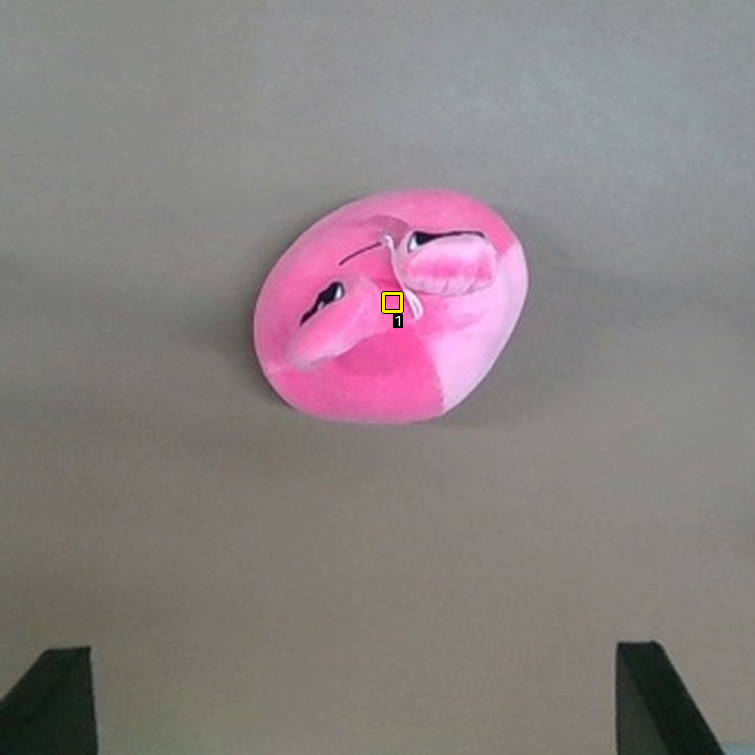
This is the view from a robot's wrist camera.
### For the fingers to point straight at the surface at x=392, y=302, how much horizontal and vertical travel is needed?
0.1 cm to the right, then 3.7 cm up

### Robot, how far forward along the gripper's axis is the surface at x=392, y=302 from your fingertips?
35.9 cm

